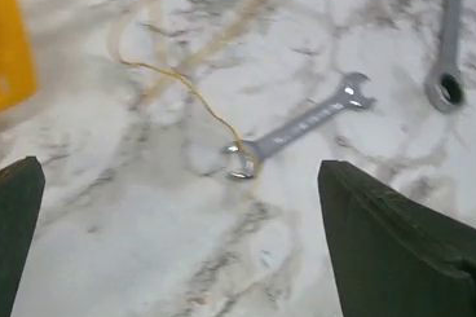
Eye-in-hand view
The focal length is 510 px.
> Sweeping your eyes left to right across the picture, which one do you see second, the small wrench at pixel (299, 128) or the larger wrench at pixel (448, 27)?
the larger wrench
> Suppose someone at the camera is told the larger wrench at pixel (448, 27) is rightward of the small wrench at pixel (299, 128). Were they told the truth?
yes
